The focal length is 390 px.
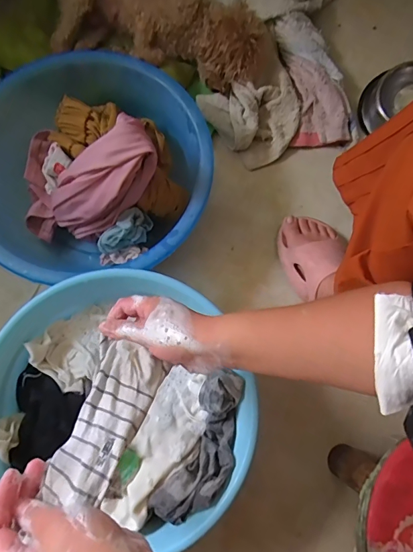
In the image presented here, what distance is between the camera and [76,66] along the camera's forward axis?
24.40 inches

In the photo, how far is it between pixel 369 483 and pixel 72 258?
20.46 inches

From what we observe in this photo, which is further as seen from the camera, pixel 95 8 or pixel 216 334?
pixel 95 8

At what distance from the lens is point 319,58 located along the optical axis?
0.726 metres

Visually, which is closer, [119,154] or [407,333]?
[407,333]

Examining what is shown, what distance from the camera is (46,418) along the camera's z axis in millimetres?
506

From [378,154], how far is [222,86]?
1.179 ft

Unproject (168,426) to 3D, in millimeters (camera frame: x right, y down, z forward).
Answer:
(-49, 193, 509)

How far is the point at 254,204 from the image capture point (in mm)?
708

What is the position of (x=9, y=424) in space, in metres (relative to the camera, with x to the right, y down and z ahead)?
(-0.251, 0.188, 0.502)

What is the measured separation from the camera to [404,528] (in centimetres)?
41.2

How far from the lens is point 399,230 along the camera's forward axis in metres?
0.384

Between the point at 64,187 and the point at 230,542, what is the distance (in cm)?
55.5

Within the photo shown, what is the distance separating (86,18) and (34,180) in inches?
13.12

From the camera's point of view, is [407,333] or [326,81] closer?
[407,333]

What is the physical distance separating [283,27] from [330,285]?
51.4 cm

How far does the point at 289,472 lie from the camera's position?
585mm

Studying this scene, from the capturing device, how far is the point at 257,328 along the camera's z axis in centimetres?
32.7

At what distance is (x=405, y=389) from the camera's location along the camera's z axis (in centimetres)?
28.3

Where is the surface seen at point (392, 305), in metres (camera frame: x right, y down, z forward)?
(0.133, 0.021, 0.282)

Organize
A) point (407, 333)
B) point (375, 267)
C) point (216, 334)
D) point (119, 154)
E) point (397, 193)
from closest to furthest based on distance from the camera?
point (407, 333) < point (216, 334) < point (397, 193) < point (375, 267) < point (119, 154)

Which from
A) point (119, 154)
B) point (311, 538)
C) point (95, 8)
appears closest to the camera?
point (119, 154)

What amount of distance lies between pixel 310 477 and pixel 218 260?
35.9 centimetres
